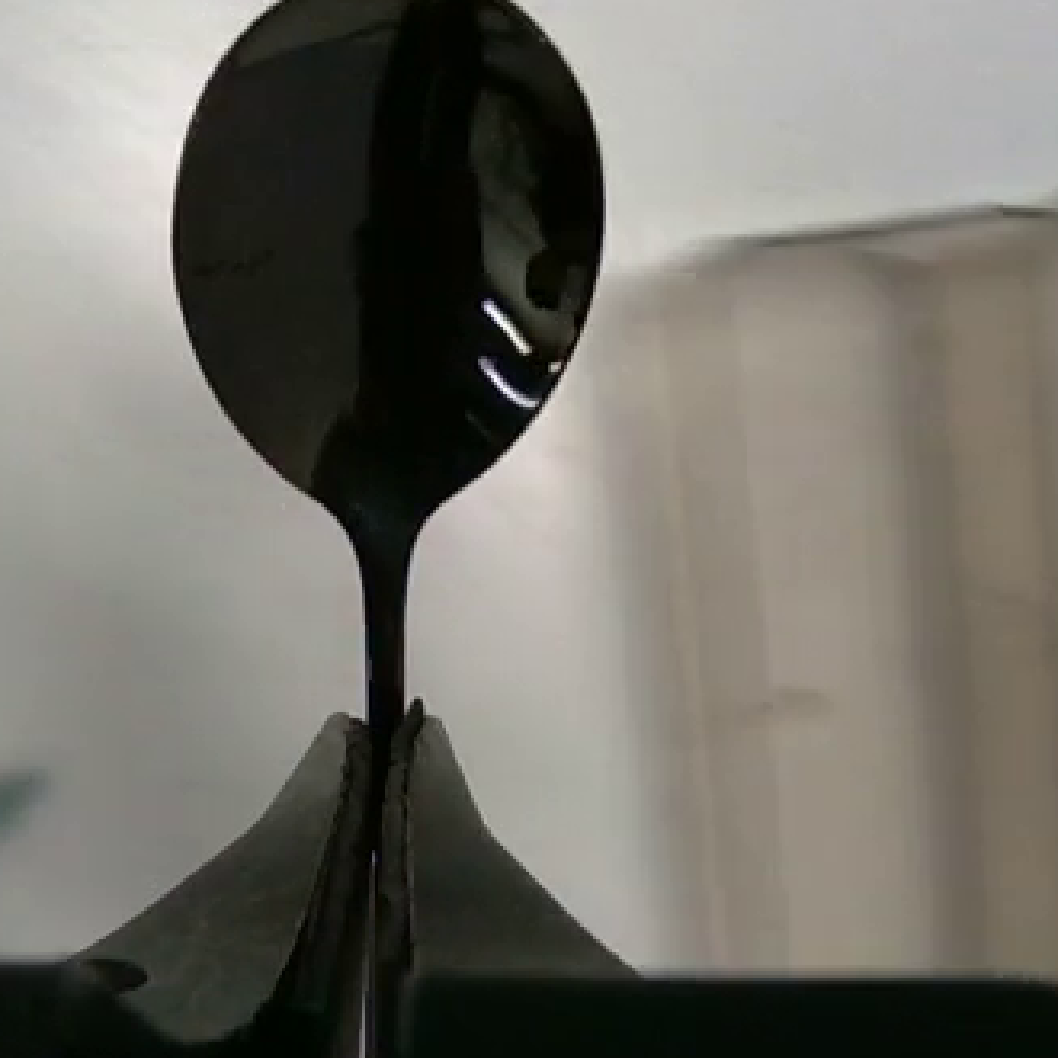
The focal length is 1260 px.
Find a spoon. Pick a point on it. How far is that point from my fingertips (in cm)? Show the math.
Where the fingertips would meet: at (387, 739), depth ≈ 14.9 cm
Spoon: at (392, 171), depth ≈ 12.5 cm
Ahead = object depth - fingertip depth = 12.5 - 14.9 = -2.4 cm
Right of the fingertips ≈ 0.2 cm
Down from the fingertips ≈ -5.9 cm
Distance = √(ahead² + right² + down²) = √((-2.4)² + 0.2² + (-5.9)²) = 6.4 cm
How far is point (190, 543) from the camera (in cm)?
29.6
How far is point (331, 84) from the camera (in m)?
0.123
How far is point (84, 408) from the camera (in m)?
0.287
